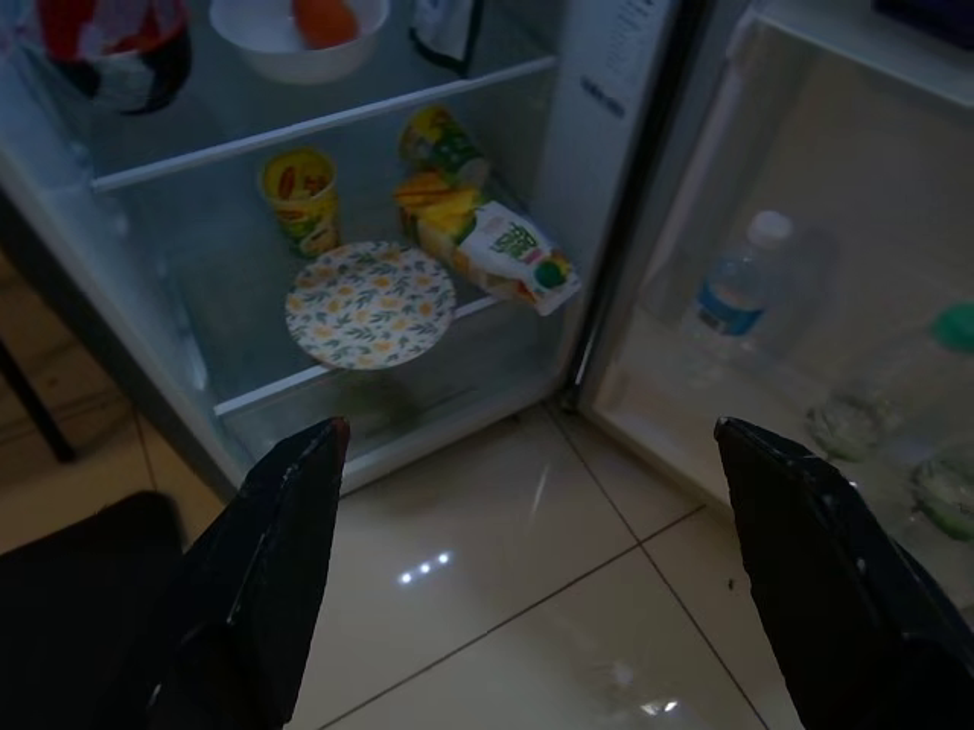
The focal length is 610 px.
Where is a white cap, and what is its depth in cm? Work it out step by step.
Pixel: (772, 228)
Endpoints: (750, 223), (791, 237)
Apparent span = √((791 − 750)² + (237 − 223)²) = 43 px
Physical span ≈ 2.7 cm
Depth = focal length × physical span ÷ apparent span = 610 × 2.7 ÷ 43 = 38.3 cm
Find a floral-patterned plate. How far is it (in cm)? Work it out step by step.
Pixel: (370, 304)
Endpoints: (286, 305), (454, 305)
Apparent span = 454 − 286 = 168 px
Physical span ≈ 14.9 cm
Depth = focal length × physical span ÷ apparent span = 610 × 14.9 ÷ 168 = 54.1 cm
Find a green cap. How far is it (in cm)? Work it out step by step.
Pixel: (954, 323)
Endpoints: (953, 306), (953, 349)
Apparent span = 349 − 306 = 43 px
Physical span ≈ 2.5 cm
Depth = focal length × physical span ÷ apparent span = 610 × 2.5 ÷ 43 = 35.5 cm
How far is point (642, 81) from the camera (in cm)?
42.7
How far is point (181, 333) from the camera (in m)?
0.522
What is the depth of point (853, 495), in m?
0.079
